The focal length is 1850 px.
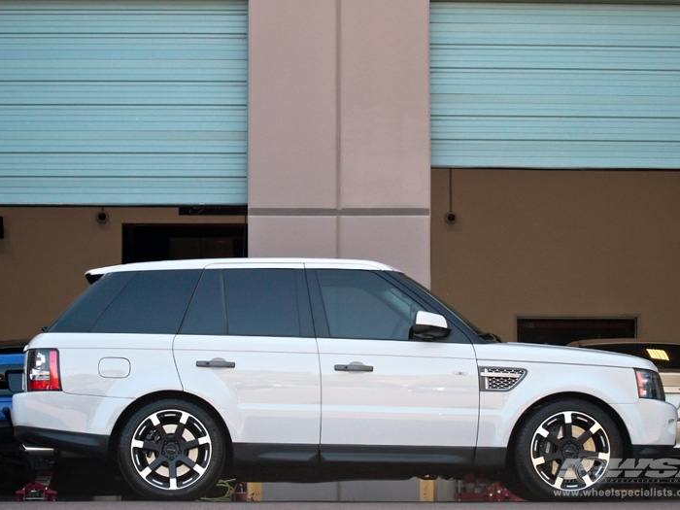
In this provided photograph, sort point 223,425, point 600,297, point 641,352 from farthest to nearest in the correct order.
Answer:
1. point 600,297
2. point 641,352
3. point 223,425

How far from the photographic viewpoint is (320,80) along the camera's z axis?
18829 millimetres

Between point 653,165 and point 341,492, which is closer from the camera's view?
point 341,492

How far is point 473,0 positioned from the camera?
19574 mm

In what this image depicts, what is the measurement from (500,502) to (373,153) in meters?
6.62

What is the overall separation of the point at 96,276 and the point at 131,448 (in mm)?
1731

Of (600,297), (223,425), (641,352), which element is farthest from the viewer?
(600,297)

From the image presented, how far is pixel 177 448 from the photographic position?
503 inches

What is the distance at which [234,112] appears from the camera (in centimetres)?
1924

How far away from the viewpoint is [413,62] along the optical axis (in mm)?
18873

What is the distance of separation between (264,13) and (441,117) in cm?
214

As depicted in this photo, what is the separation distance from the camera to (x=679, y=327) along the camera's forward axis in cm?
3380

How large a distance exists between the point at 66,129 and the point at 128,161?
0.73m

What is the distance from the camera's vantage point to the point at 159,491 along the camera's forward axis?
12691 mm

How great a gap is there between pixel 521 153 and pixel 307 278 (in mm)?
6326

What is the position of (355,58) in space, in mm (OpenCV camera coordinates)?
(153, -1997, 18859)

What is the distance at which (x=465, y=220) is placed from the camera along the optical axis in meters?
34.0

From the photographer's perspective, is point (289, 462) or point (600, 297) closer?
point (289, 462)

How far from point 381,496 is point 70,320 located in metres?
2.78

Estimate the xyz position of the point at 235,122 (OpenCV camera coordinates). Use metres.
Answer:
(-1.08, -1.37, 19.22)

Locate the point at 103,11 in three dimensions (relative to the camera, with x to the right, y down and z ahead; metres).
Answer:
(-2.49, -2.56, 19.49)

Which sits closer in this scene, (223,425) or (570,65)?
(223,425)

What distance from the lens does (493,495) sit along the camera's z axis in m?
13.9
